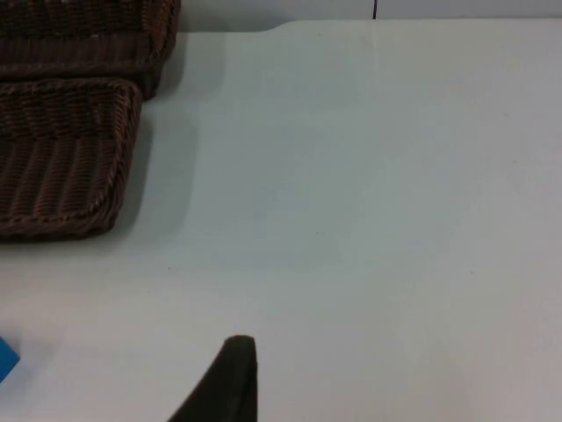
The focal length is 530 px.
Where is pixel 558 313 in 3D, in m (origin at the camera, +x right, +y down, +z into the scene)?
(0.221, 0.069, 0.427)

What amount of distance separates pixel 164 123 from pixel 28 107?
0.137m

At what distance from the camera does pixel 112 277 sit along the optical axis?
46.9 centimetres

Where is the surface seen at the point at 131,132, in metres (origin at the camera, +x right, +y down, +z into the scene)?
(-0.138, -0.087, 0.499)

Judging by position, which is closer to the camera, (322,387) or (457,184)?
(322,387)

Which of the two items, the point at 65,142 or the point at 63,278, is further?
the point at 65,142

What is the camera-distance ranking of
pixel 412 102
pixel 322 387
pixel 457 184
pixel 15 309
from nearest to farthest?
pixel 322 387
pixel 15 309
pixel 457 184
pixel 412 102

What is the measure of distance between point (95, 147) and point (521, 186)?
425 millimetres

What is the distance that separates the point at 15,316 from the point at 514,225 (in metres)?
0.438

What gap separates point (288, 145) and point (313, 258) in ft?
0.491

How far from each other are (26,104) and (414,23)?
480 mm

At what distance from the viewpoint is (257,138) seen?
57.6 cm

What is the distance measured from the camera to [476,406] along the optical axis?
1.258ft

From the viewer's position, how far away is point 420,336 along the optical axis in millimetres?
420

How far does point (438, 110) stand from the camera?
59.1 centimetres

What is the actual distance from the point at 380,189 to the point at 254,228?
0.425 feet

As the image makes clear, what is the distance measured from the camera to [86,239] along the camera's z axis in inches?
19.56

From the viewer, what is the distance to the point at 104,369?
41.5cm

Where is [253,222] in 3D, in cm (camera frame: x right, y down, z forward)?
(-2.5, -0.3, 50.1)

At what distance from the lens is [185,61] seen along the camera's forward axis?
2.213ft

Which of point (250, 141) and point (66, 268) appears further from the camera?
point (250, 141)

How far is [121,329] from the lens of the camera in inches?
17.19

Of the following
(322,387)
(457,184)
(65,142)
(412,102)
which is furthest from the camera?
(412,102)
